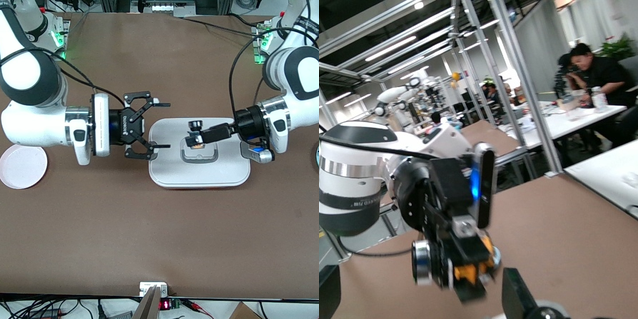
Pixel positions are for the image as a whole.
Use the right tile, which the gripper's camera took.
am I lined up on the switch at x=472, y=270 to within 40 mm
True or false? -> False.
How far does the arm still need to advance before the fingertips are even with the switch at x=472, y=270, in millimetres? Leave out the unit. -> 112
